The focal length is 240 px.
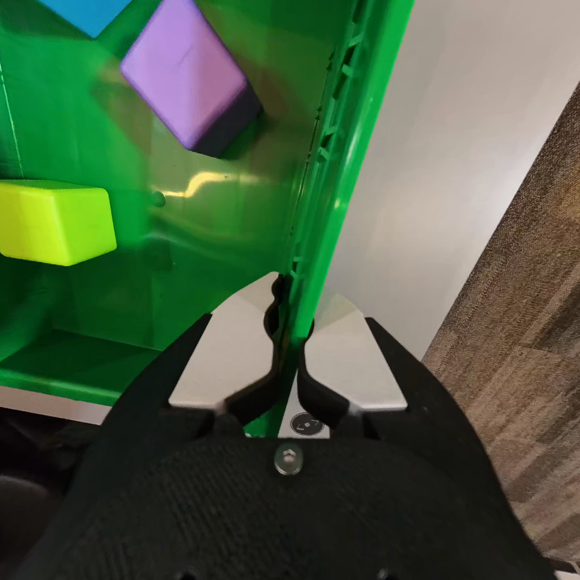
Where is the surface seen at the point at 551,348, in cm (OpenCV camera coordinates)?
(108.0, 24.2, 100.5)

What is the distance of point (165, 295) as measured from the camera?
0.193 m

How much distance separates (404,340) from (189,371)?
18.3cm

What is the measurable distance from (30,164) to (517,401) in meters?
1.677

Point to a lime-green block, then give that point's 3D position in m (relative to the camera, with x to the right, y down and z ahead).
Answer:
[53, 221], at (-0.127, -0.037, 0.130)

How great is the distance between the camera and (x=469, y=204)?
6.27 inches

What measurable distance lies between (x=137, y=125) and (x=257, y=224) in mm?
91

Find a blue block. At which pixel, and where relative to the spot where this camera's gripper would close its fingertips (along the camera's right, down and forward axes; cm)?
[86, 12], offset (-9.7, -12.5, -3.0)

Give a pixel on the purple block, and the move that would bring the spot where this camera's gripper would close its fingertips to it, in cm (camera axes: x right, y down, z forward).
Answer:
(185, 75), offset (-4.4, -8.4, -4.3)

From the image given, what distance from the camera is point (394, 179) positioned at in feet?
0.511

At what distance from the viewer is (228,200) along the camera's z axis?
16.2 centimetres

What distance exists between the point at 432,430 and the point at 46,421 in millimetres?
506

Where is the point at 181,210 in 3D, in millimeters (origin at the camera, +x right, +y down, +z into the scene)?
(-74, -54, 166)

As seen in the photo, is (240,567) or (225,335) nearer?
(240,567)

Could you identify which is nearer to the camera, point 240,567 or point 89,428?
point 240,567

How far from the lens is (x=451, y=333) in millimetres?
1007

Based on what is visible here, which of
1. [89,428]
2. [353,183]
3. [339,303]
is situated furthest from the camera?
[89,428]

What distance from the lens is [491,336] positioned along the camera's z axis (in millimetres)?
1001

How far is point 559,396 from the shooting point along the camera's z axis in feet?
3.625

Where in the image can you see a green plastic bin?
(317, 201)

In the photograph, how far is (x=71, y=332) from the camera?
0.211 metres
